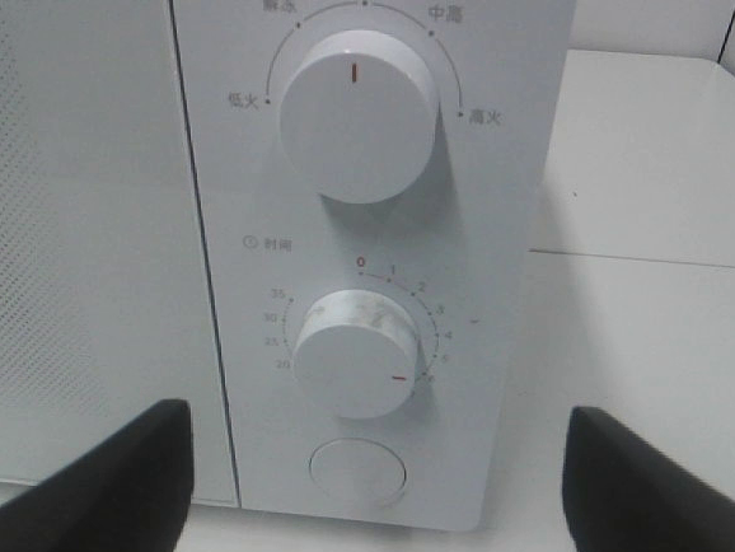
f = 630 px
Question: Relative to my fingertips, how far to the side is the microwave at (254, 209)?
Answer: Left: 0.034 m.

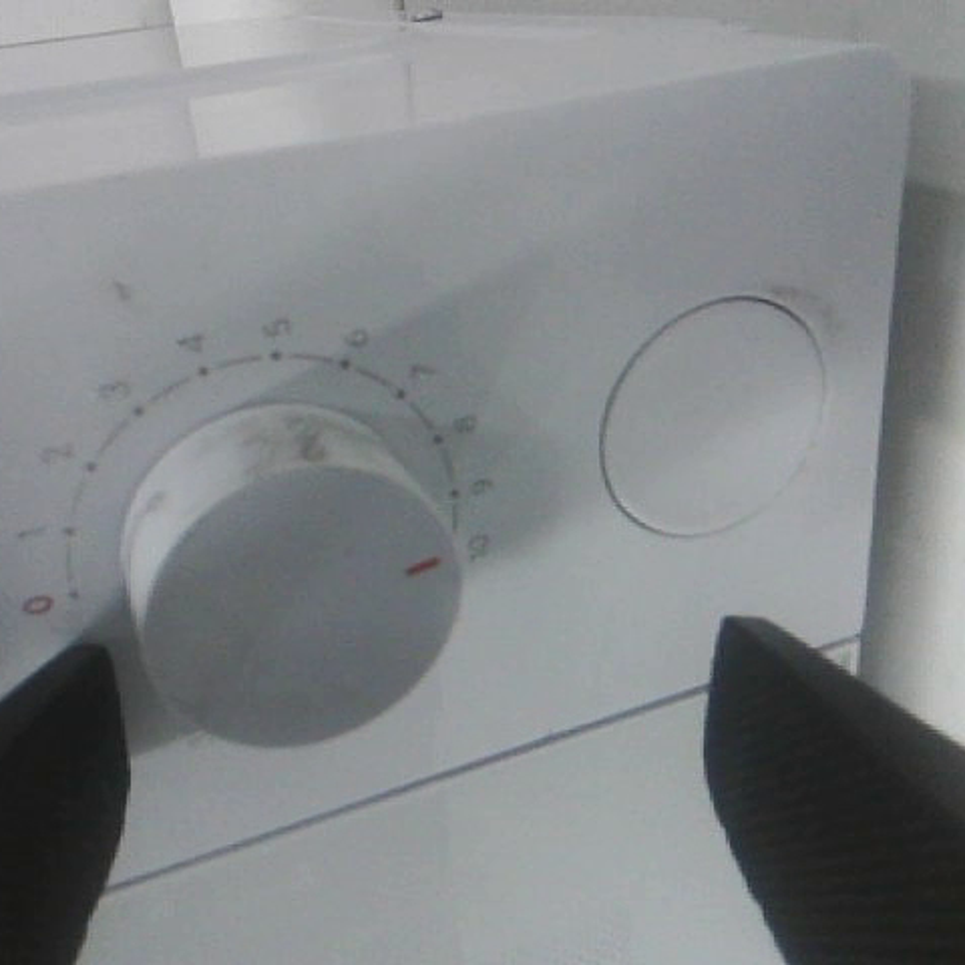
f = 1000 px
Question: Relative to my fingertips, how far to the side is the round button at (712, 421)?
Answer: Right: 0.043 m.

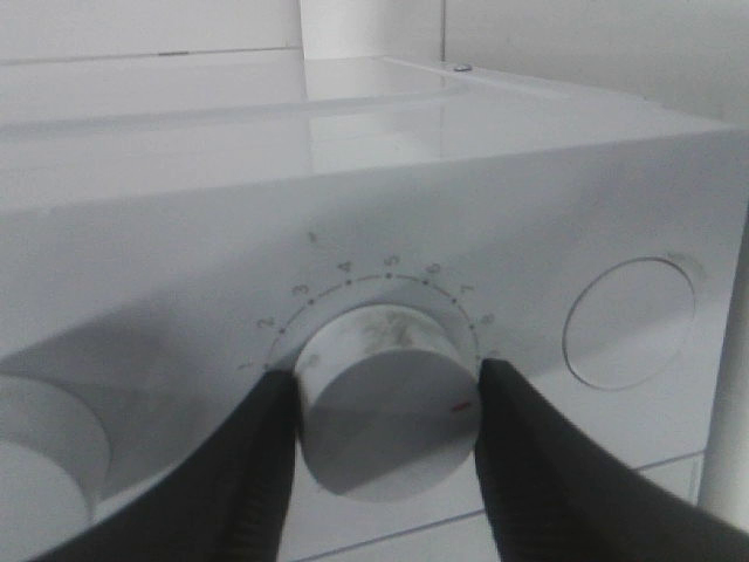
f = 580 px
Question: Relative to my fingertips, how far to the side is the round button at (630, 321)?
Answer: Right: 0.059 m.

